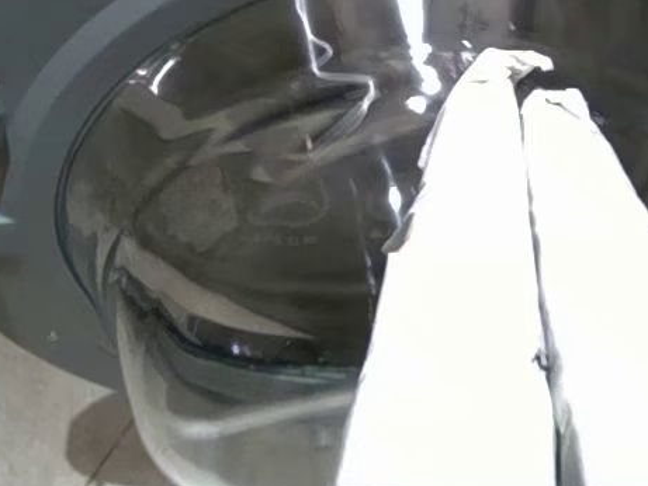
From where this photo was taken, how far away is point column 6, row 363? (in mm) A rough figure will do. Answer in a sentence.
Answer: The distance between the lens and point column 6, row 363 is 1135mm.
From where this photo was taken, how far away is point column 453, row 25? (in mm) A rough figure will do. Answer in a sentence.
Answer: The distance between the lens and point column 453, row 25 is 375mm.
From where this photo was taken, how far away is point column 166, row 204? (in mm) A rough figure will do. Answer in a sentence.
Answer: The distance between the lens and point column 166, row 204 is 426mm.
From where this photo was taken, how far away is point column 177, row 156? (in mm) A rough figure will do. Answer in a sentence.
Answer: The distance between the lens and point column 177, row 156 is 412mm.
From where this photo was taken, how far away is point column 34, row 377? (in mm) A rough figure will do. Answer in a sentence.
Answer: The distance between the lens and point column 34, row 377 is 1128mm.
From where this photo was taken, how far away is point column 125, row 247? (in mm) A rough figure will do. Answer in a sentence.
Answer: The distance between the lens and point column 125, row 247 is 450mm.
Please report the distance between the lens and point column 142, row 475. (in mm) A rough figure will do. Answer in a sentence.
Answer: The estimated depth of point column 142, row 475 from the camera is 1073mm.
